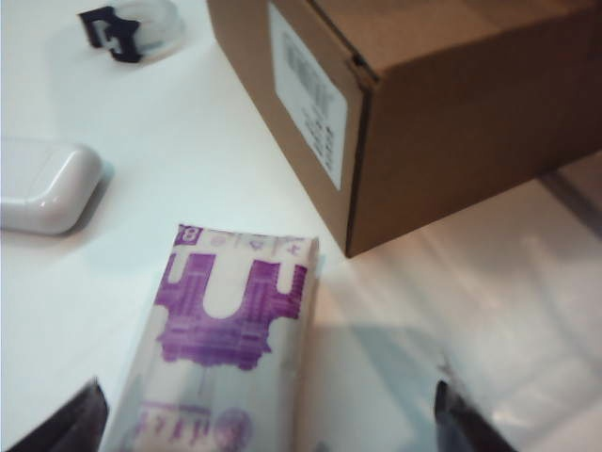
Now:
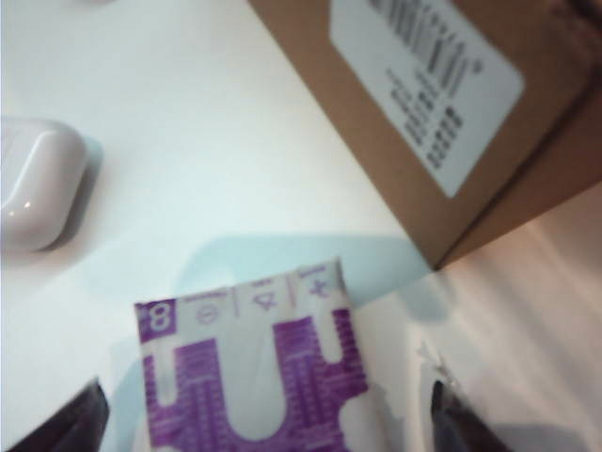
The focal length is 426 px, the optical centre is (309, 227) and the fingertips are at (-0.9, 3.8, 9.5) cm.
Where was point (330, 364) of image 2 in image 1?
[279, 292]
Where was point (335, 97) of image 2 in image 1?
[283, 135]
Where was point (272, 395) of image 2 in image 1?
[235, 296]
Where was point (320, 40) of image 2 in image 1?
[272, 94]
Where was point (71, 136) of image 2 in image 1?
[94, 154]
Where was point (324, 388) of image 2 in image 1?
[268, 304]
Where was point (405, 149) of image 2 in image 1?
[317, 162]
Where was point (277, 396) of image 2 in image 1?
[238, 298]
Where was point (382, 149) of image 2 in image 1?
[308, 167]
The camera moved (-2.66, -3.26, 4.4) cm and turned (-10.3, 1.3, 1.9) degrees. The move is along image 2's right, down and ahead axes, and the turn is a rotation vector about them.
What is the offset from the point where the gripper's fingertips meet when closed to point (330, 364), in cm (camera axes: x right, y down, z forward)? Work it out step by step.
Same point in image 1: (279, 292)
Lens distortion: small
Without the rotation = (279, 292) rotated by (10.3, -1.3, -1.9) degrees = (271, 216)
Shift in y = 216 - 364 = -148 px
Pixels from centre = 216 - 227 = -11 px
Depth = (focal length · move down - pixels from centre · move ahead) / shift = (426 · (-3.26) - (-11) · 4.4) / (-148) = (-1388.76 - (-48.4)) / (-148) = -1340.36 / (-148) = 9.1 cm
Right of the camera = (x - centre x) · depth / focal length = (330 - 309) · 9.1 / 426 = 0.4 cm
Down from the camera = (y - centre y) · depth / focal length = (364 - 227) · 9.1 / 426 = 2.9 cm
From the fingertips = (right, down, depth) - fingertips = (0.4, 2.9, 9.1) - (-0.9, 3.8, 9.5) = (1.3, -0.9, -0.4) cm
Would the fingertips close on that exact spot? maybe
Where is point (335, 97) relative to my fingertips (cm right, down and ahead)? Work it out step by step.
Same point in image 1: (283, 135)
Lens distortion: small
Without the rotation = (283, 135) rotated by (10.3, -1.3, -1.9) degrees = (267, 52)
Shift in x = 267 - 335 = -68 px
Pixels from centre = 267 - 309 = -42 px
Depth = (focal length · move right - pixels from centre · move ahead) / shift = (426 · (-2.66) - (-42) · 4.4) / (-68) = (-1133.16 - (-184.8)) / (-68) = -948.36 / (-68) = 13.9 cm
Right of the camera = (x - centre x) · depth / focal length = (335 - 309) · 13.9 / 426 = 0.8 cm
Down from the camera = (y - centre y) · depth / focal length = (97 - 227) · 13.9 / 426 = -4.2 cm
From the fingertips = (right, down, depth) - fingertips = (0.8, -4.2, 13.9) - (-0.9, 3.8, 9.5) = (1.7, -8.0, 4.4) cm
Would the fingertips close on that exact spot? no
